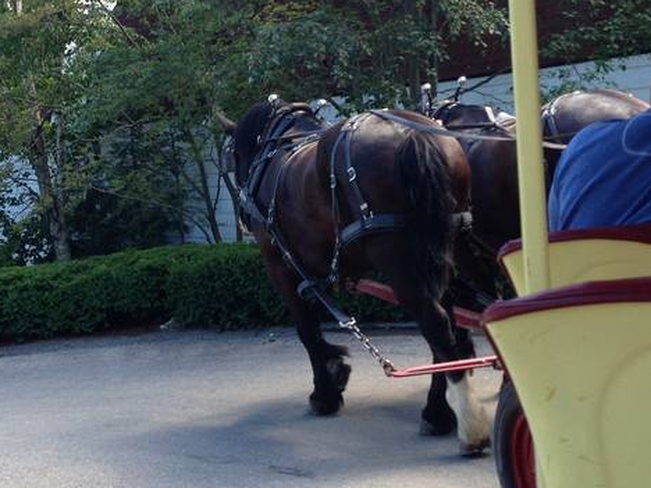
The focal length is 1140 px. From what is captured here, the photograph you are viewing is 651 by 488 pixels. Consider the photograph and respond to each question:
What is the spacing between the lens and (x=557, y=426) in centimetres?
195

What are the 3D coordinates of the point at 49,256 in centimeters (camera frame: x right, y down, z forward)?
(-391, 18, 1612)

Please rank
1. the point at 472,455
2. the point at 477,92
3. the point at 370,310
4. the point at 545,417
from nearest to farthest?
the point at 545,417
the point at 472,455
the point at 370,310
the point at 477,92

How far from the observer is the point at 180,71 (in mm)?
11116

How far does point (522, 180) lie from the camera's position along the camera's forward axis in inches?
88.2

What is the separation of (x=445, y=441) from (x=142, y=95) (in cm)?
634

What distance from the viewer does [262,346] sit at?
1018 cm

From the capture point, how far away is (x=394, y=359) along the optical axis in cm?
860

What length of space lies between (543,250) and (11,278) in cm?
1136

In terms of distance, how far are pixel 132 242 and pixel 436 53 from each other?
23.5 ft

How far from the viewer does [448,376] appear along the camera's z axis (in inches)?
223

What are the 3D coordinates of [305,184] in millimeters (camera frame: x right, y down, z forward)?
(-116, -346, 6572)

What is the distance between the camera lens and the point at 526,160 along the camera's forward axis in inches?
88.4

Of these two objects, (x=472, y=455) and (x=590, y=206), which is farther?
(x=472, y=455)

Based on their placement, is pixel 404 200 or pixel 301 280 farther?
pixel 301 280

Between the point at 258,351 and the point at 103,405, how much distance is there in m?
1.99

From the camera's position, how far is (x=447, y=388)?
6109 mm

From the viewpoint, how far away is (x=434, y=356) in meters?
5.99

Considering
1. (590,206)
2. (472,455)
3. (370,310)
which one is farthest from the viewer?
(370,310)

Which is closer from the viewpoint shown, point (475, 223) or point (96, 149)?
point (475, 223)

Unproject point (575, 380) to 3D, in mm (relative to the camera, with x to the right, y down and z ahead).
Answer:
(413, 225, 1910)

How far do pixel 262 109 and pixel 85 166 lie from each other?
21.6ft

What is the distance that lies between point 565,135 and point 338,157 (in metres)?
1.24
